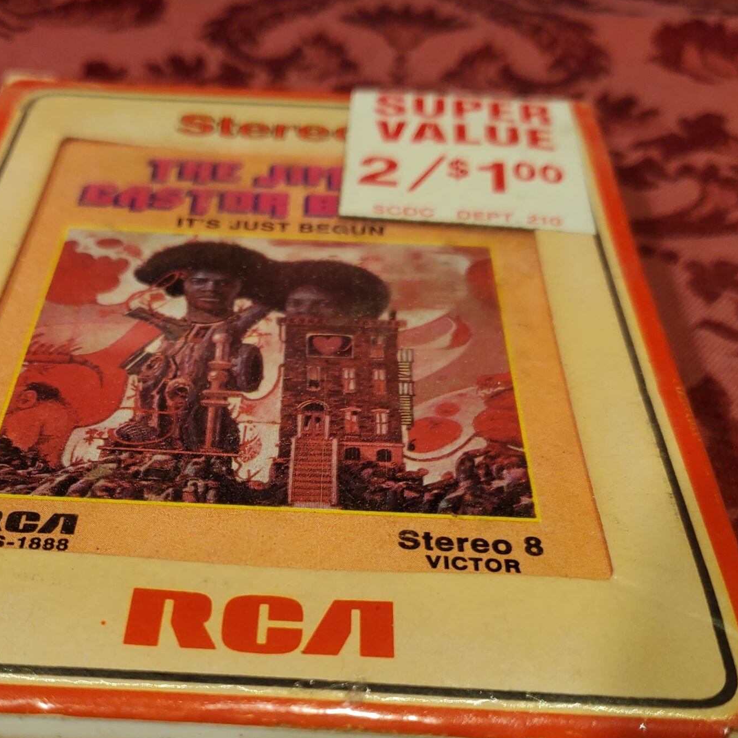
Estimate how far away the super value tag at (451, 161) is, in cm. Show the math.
Edge pixels: (346, 149), (584, 167)
True size ~ 3.9 cm
Apparent size = sqrt((584 - 346)**2 + (167 - 149)**2) = 239 px
Focal length ~ 1060 px
Depth = focal length * true size / apparent size = 1060 * 3.9 / 239 = 17.3 cm
